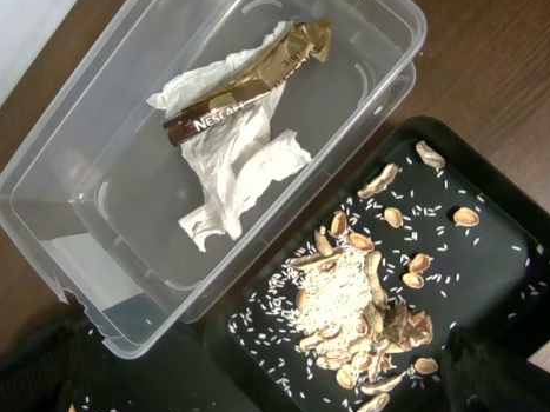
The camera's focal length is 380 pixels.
depth at the surface at (329, 244): 0.35m
true distance the surface at (91, 128) to the surface at (417, 329): 0.34m
estimated 3D distance, the surface at (157, 82) to the surface at (329, 244): 0.23m
the surface at (417, 329) camera depth: 0.33m
the surface at (443, 185) camera distance: 0.33m
camera depth of the surface at (91, 128): 0.34m
distance camera to the surface at (108, 323): 0.28m
